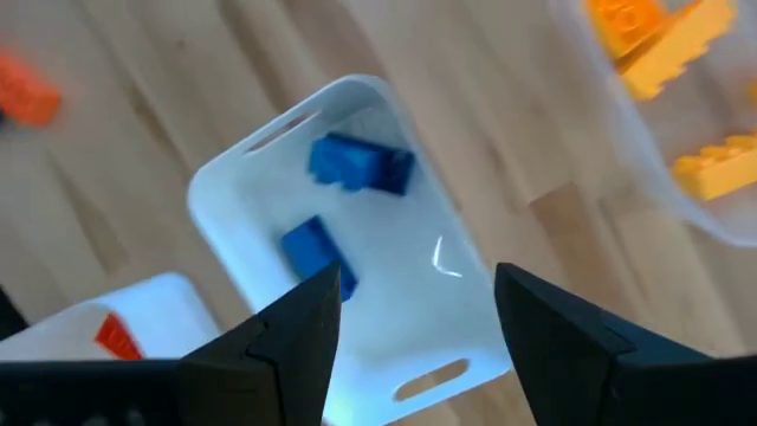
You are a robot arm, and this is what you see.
From the camera's view, which of right or left makes the statement 'the blue block at column 309, row 246 lies to the ___ of the yellow-orange block at column 711, row 173' true? Return JSON. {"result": "left"}
Tracing a straight line with your finger from the yellow-orange block at column 711, row 173 toward the blue block at column 309, row 246, do you move right or left? Return JSON. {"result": "left"}
